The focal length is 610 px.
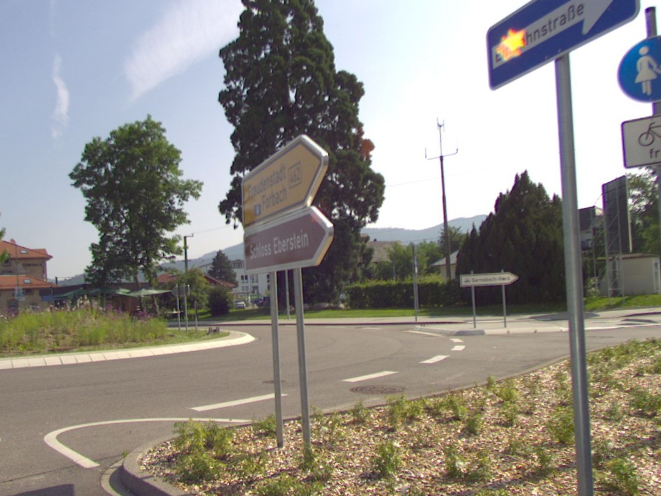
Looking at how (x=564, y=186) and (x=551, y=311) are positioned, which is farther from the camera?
(x=551, y=311)

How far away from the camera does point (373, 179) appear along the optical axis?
46.4 metres

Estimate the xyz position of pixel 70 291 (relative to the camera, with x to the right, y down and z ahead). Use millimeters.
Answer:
(-23336, 3696, 52097)

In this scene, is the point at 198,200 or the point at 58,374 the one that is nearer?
the point at 58,374

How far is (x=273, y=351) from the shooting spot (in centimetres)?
1583

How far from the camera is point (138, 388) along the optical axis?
31.6ft

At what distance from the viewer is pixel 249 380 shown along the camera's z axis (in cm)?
1021

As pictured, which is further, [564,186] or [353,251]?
[353,251]

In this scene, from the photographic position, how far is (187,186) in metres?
50.8

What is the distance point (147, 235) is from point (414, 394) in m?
43.3

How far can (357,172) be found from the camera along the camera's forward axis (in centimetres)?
4528

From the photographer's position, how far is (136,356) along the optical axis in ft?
46.2

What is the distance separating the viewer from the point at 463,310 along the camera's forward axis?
37093 mm

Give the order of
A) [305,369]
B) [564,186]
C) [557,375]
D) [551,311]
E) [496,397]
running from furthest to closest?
1. [551,311]
2. [305,369]
3. [557,375]
4. [496,397]
5. [564,186]

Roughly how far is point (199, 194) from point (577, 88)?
1981 inches

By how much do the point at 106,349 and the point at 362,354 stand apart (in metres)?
7.25

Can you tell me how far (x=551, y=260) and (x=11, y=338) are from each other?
2970 centimetres

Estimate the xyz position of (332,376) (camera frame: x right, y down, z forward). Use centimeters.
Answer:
(3, 219, 1072)

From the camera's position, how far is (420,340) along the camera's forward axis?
20460 millimetres

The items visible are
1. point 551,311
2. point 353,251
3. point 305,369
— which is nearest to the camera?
point 305,369

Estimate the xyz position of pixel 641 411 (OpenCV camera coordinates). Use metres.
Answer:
(3.35, 1.74, 7.11)

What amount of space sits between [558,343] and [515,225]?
20.9m

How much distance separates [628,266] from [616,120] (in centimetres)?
3858
